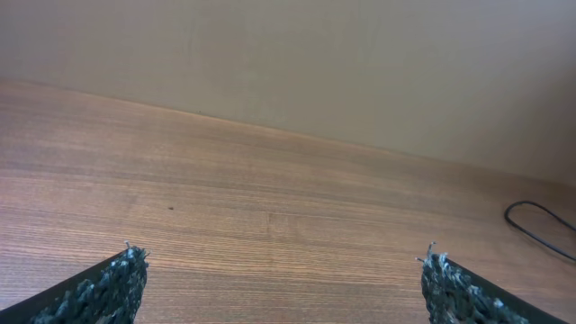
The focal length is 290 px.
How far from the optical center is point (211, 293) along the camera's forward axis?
10.58 inches

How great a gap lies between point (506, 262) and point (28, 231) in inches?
23.73

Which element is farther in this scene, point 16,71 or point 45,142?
point 16,71

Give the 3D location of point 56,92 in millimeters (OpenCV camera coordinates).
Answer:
(-415, -126, 516)

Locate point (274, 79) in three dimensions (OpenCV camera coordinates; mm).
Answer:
(-27, -166, 583)

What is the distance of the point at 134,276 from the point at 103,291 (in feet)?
0.05

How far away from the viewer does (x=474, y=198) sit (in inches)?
23.54

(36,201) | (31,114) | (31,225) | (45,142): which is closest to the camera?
(31,225)

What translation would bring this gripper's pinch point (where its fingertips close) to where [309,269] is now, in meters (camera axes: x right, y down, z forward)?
(0.024, 0.085, 0.229)

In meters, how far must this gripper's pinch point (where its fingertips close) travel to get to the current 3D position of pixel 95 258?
0.25

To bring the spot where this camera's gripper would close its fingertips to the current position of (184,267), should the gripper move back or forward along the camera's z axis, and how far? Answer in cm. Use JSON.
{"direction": "forward", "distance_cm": 18.9}

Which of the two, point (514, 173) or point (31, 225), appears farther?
point (514, 173)

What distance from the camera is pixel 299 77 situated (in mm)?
587

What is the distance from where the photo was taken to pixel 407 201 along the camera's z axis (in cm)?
51.6

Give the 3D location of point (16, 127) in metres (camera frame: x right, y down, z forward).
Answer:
(-0.379, -0.050, 0.402)

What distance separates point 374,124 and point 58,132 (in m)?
0.58

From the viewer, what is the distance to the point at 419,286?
0.35 m

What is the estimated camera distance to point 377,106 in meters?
0.64

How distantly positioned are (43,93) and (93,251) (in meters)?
0.39

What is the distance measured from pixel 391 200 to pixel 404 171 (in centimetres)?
14.2

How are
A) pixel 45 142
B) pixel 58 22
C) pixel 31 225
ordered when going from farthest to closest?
pixel 58 22, pixel 45 142, pixel 31 225

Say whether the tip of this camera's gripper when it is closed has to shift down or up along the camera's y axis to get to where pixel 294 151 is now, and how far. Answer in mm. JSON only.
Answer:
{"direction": "up", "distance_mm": 55}

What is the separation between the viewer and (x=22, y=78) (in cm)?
52.2

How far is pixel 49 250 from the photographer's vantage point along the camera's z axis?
0.26 meters

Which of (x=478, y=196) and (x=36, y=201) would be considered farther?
(x=478, y=196)

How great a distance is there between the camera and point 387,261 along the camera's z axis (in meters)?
0.37

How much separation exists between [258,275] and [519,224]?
538 mm
